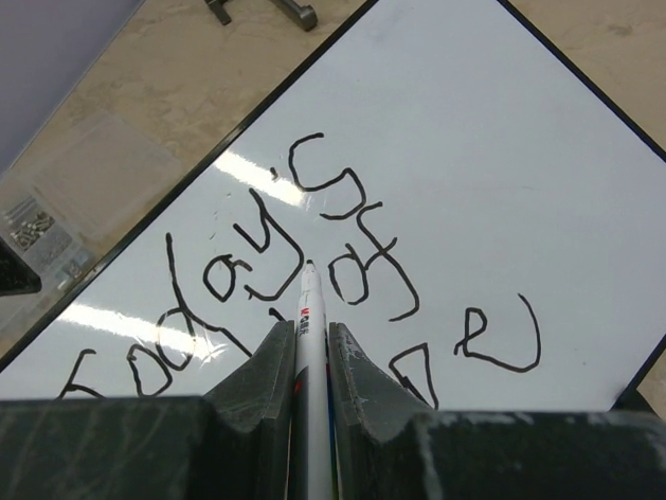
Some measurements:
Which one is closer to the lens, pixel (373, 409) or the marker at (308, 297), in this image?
Pixel (373, 409)

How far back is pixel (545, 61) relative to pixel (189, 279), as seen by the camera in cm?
Approximately 5.0cm

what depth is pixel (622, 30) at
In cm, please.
Approximately 47.3cm

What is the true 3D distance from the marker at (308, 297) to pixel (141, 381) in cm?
Approximately 15.3cm

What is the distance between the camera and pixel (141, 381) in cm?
Approximately 25.6cm

